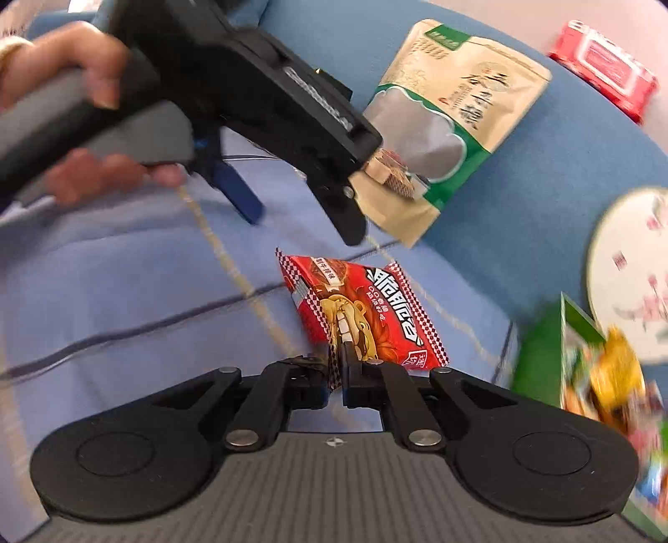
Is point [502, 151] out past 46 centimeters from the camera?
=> no
